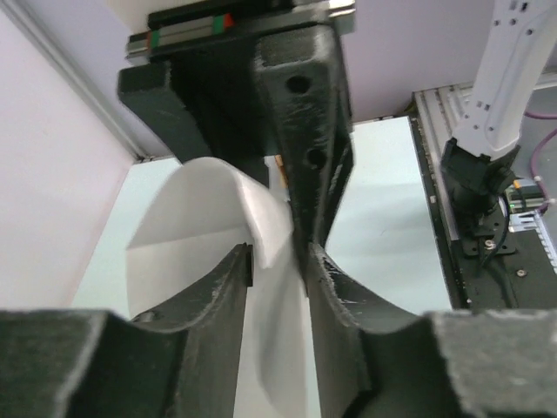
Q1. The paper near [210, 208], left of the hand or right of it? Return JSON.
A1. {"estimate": "left"}

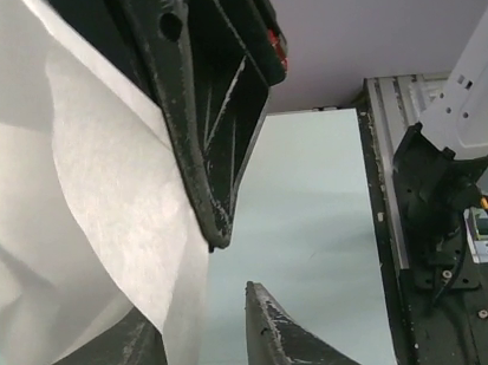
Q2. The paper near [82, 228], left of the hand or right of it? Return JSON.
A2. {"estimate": "left"}

